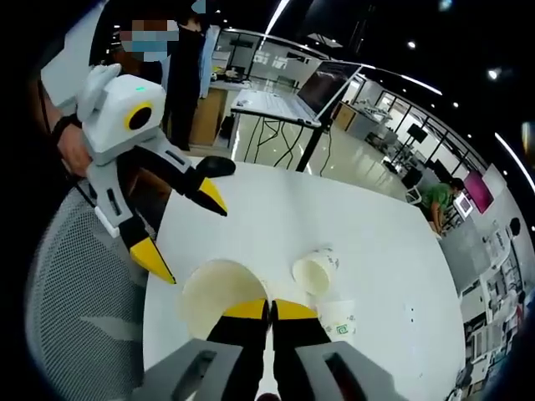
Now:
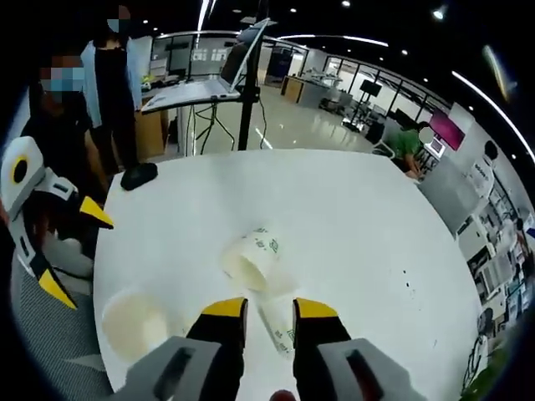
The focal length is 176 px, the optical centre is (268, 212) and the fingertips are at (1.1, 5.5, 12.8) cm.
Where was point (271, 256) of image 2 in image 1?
[334, 271]
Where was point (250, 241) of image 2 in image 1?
[322, 256]
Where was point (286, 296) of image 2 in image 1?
[332, 303]
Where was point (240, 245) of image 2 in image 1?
[313, 256]
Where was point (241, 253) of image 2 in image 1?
[317, 263]
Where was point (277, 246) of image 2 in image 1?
[338, 264]
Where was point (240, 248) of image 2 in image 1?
[317, 260]
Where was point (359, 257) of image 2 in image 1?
[384, 288]
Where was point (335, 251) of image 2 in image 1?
[369, 279]
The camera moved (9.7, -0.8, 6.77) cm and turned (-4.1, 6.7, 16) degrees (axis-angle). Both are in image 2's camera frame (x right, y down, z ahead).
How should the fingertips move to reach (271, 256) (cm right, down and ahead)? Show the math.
In image 1: (334, 271)
Lens distortion: too large to triangulate
Estimated depth: about 22.5 cm
Right of the camera = (x - centre x) * depth / focal length = (271 - 268) * 22.5 / 176 = 0.4 cm
Down from the camera = (y - centre y) * depth / focal length = (256 - 212) * 22.5 / 176 = 5.6 cm
From the fingertips = (right, down, depth) - fingertips = (0.4, 5.6, 22.5) - (1.1, 5.5, 12.8) = (-0.7, 0.1, 9.7) cm
Between the fingers? no
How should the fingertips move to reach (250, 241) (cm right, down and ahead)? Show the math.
In image 1: (322, 256)
Lens distortion: too large to triangulate
Estimated depth: about 22.2 cm
Right of the camera = (x - centre x) * depth / focal length = (250 - 268) * 22.2 / 176 = -2.3 cm
Down from the camera = (y - centre y) * depth / focal length = (241 - 212) * 22.2 / 176 = 3.7 cm
From the fingertips = (right, down, depth) - fingertips = (-2.3, 3.7, 22.2) - (1.1, 5.5, 12.8) = (-3.4, -1.8, 9.4) cm
Between the fingers? no
